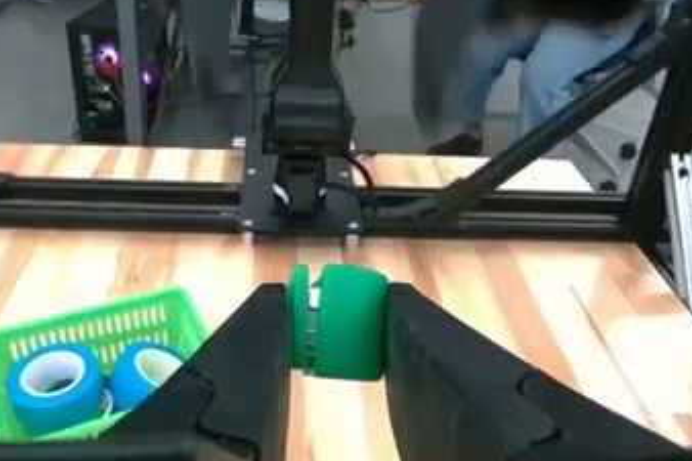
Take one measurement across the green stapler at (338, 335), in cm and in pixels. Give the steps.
Physical size ≈ 1.7 cm
Edge pixels: (338, 265), (338, 378)
Size in pixels = 378 - 265 = 113 px
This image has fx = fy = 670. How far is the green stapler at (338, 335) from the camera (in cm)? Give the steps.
Distance = focal length · physical size / size in pixels = 670 · 1.7 / 113 = 10.1 cm
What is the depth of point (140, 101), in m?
2.017
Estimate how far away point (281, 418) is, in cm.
6.5
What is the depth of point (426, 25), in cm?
13.8
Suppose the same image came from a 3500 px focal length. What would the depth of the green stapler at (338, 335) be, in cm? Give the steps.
Distance = focal length · physical size / size in pixels = 3500 · 1.7 / 113 = 52.7 cm
